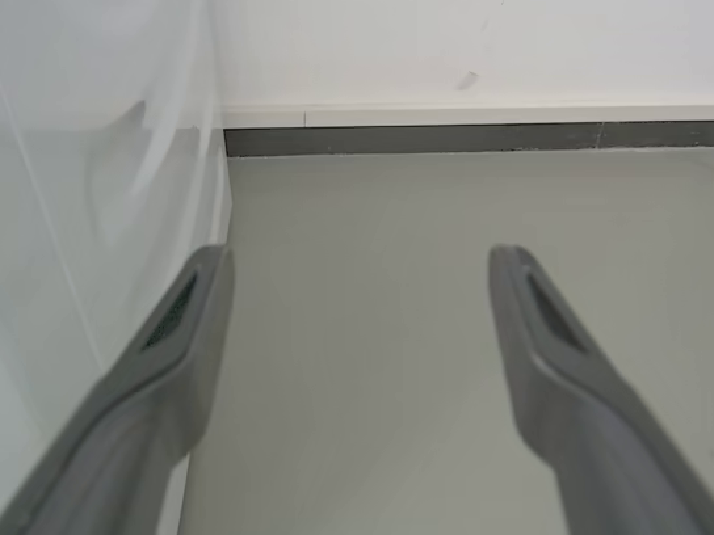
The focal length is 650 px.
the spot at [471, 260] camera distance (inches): 28
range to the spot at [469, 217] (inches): 31
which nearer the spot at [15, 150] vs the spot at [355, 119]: spot at [15, 150]
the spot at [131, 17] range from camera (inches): 15
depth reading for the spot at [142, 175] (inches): 16
